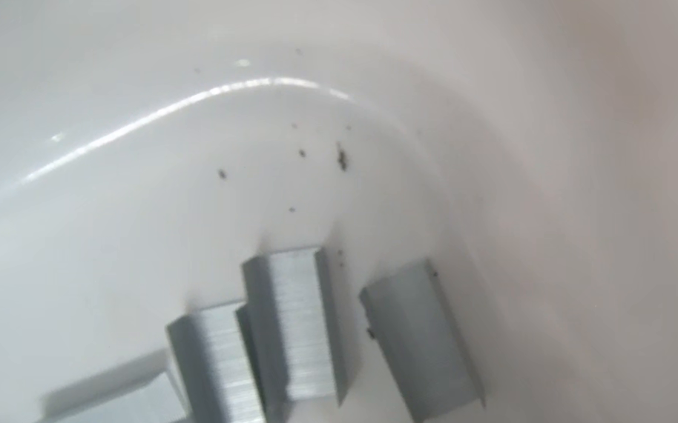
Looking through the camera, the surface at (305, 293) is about three inches away.
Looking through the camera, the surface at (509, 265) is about three inches away.
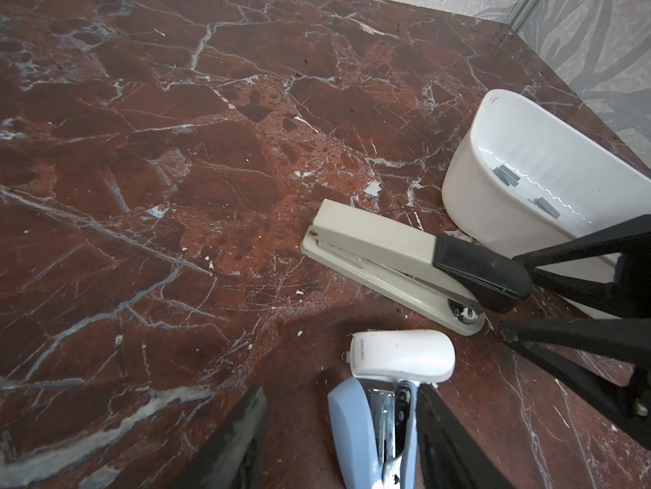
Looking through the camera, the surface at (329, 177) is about ten inches away.
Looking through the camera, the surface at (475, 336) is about eight inches away.
